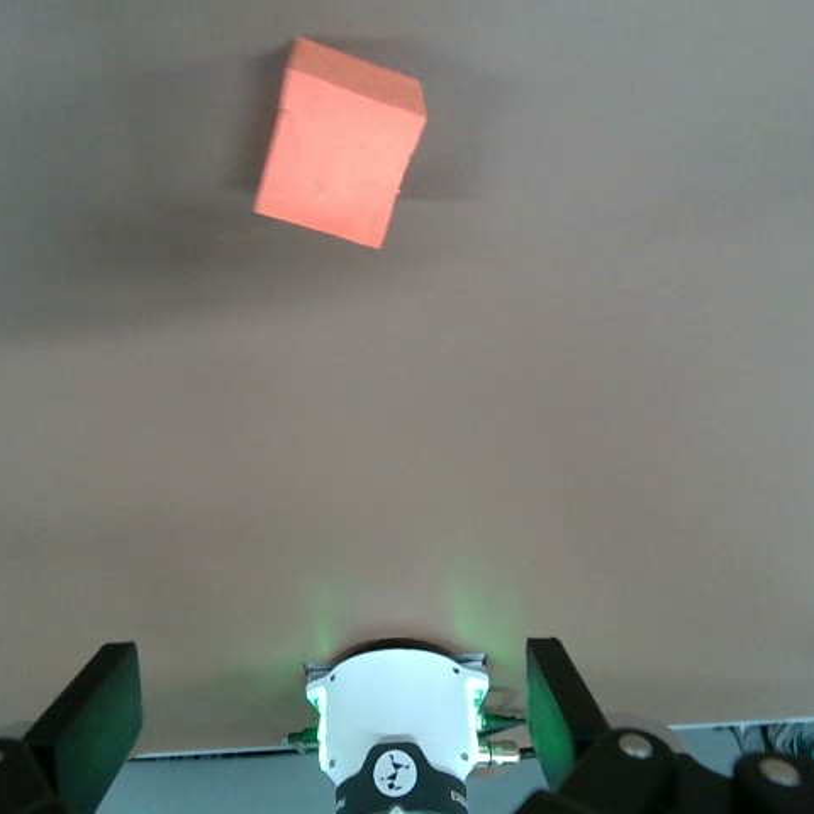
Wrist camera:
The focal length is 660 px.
Looking at the wrist camera feed, what's the up/down separation between the orange block and the gripper's pointing line?
=> 15.7 centimetres up
If the gripper moves 7 centimetres in the direction it points, is it still short of the orange block, or not?
=> Yes
